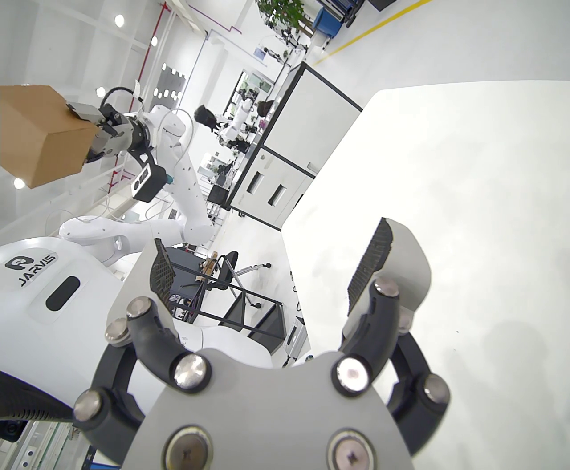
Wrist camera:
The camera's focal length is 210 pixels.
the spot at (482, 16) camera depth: 0.990m
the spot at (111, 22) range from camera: 4.260m
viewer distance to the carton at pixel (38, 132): 0.216m
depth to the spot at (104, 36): 4.336m
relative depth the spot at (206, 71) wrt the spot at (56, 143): 5.726m
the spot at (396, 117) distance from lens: 0.524m
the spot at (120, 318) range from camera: 0.076m
